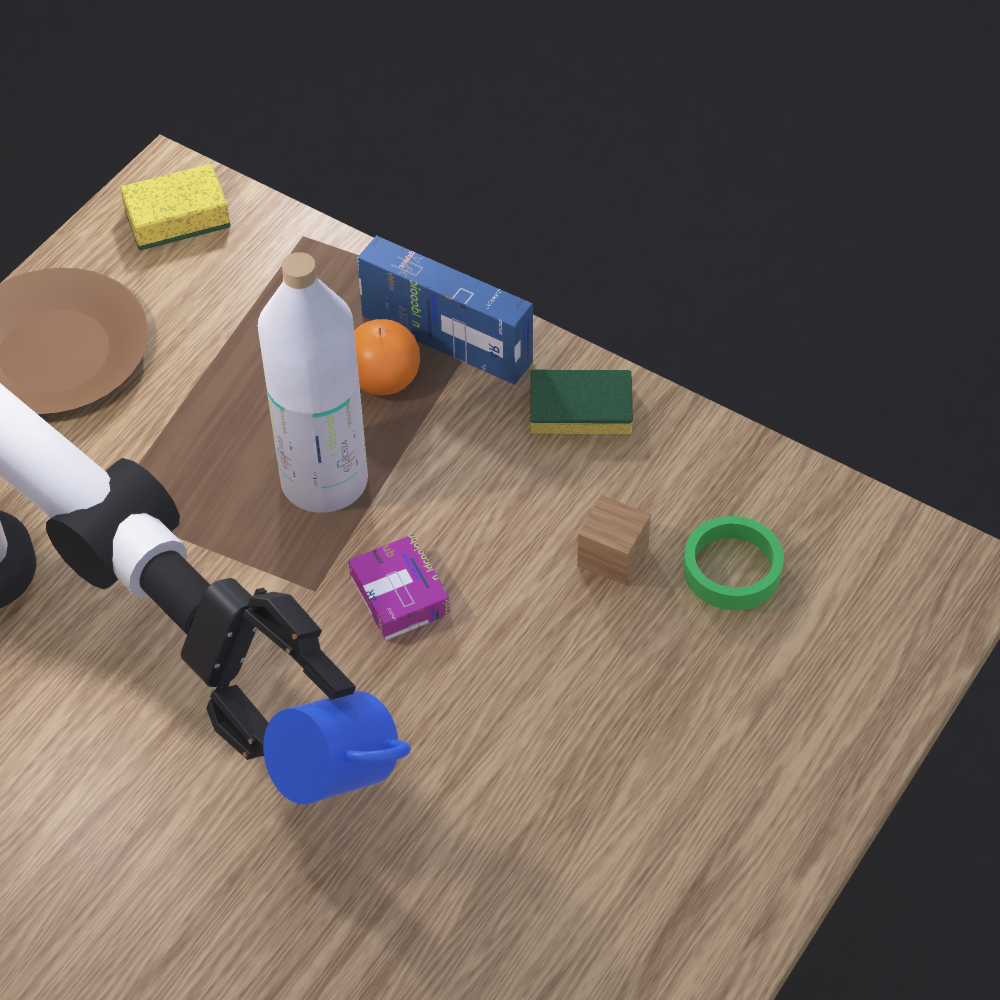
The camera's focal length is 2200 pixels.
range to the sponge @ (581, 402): 7.4 ft
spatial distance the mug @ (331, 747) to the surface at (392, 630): 1.1 ft
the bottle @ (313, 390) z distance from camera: 6.7 ft
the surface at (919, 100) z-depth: 11.7 ft
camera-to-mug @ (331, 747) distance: 5.8 ft
